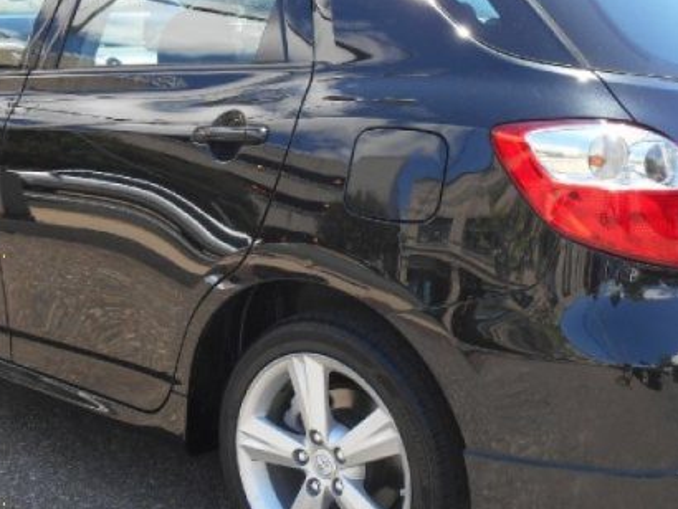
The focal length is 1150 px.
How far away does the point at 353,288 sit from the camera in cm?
259

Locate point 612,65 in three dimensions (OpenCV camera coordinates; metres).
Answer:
(0.60, -0.41, 2.50)

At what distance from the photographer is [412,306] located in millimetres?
2506

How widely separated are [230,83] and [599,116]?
3.25ft

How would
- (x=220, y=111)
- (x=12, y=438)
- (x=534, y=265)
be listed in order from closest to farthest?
(x=534, y=265), (x=220, y=111), (x=12, y=438)

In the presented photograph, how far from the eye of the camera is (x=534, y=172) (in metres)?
2.37

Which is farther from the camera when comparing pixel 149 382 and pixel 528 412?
pixel 149 382

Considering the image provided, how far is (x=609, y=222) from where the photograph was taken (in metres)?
2.34

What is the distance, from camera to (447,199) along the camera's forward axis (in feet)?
8.08

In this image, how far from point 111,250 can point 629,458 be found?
4.86 ft

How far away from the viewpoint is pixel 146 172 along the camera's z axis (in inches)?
118

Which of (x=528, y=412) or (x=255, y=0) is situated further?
(x=255, y=0)

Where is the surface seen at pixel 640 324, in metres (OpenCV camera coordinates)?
(0.60, 0.14, 2.31)

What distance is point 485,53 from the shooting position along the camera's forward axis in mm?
2540

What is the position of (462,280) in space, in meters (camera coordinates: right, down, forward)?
(0.26, 0.05, 2.45)

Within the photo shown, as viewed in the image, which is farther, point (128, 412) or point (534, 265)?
point (128, 412)

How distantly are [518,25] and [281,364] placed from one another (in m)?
0.98

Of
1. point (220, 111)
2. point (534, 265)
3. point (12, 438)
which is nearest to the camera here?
point (534, 265)

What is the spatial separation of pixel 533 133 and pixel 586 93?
0.15m

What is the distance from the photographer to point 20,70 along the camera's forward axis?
343 centimetres

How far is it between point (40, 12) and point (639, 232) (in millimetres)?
2012

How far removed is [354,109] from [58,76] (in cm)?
111

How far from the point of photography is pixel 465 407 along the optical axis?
98.0 inches
